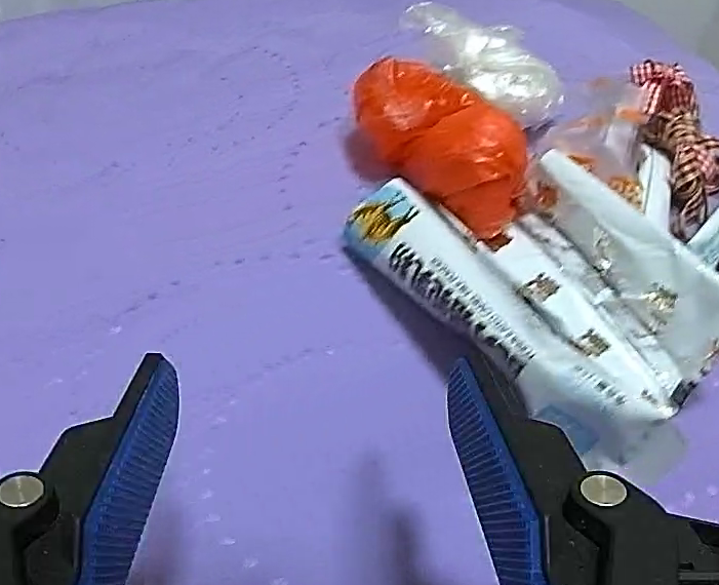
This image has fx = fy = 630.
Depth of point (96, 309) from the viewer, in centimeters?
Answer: Approximately 20.1 centimeters.
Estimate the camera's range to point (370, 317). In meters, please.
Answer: Maybe 0.208 meters.
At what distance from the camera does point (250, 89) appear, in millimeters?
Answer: Approximately 307 millimeters.
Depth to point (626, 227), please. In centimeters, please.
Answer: Close to 19.9 centimeters.
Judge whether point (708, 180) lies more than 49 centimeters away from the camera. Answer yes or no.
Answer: No.
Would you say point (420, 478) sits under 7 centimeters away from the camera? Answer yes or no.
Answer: No.
